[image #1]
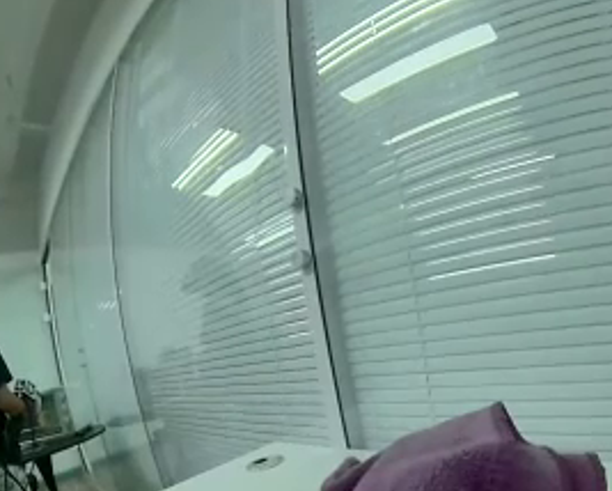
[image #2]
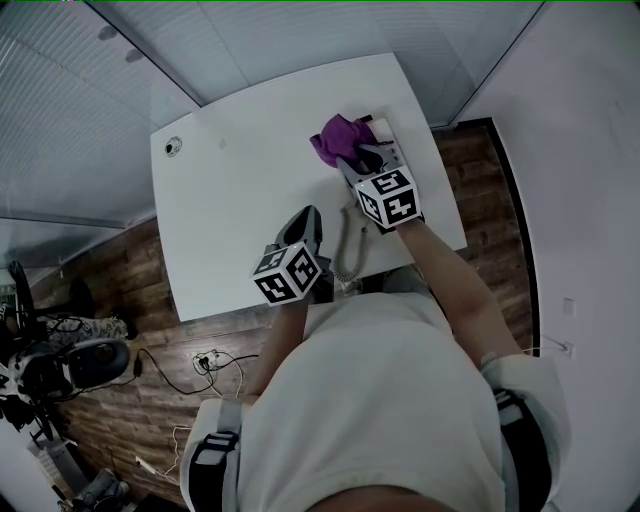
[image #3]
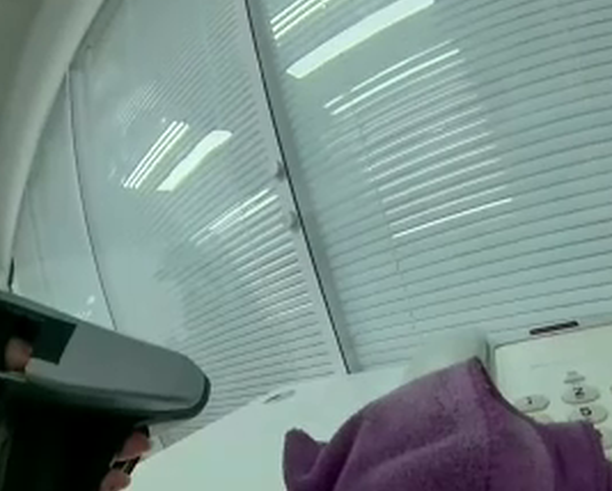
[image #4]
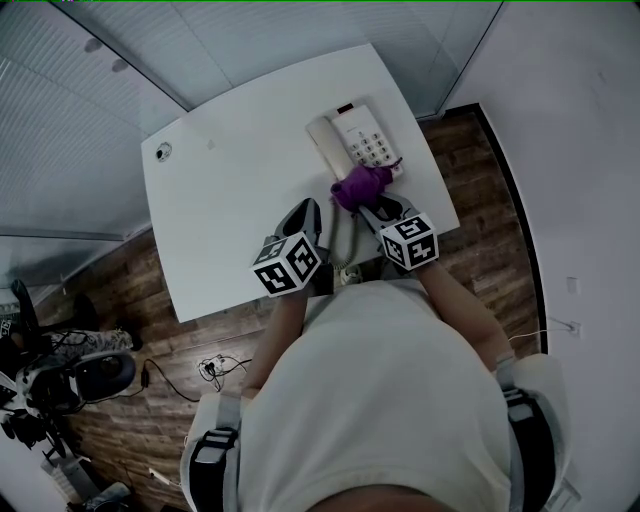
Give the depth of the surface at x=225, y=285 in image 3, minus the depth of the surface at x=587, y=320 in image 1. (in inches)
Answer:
24 in
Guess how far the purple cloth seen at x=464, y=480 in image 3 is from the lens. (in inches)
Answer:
around 3 in
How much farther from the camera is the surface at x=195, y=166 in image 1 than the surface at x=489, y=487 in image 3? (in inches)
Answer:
35 in
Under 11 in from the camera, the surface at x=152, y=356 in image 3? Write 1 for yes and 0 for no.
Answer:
1
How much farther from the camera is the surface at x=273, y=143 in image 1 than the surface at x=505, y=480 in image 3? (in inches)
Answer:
26 in
